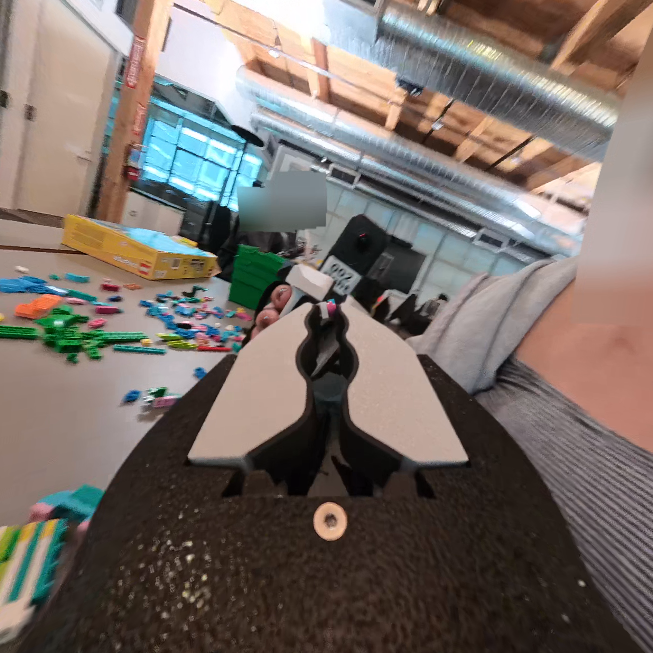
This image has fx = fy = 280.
Comparing the grey table at [49, 402] and the spot at [446, 48], the smaller distance from the camera belongs to the grey table at [49, 402].
Along the camera's viewing axis, the spot at [145, 213] is 13 feet out.
The scene depth at the spot at [526, 2] is 8 feet.
From the camera's viewpoint, the farther of the spot at [483, 95] and the spot at [221, 44] is the spot at [221, 44].
The estimated distance from the spot at [350, 239] to the grey table at [49, 402] is 1 foot.
The distance from the spot at [75, 413] to the spot at [221, 44] is 18 feet.
The direct distance between the spot at [483, 95] and the spot at [145, 213] works out to 14 feet.
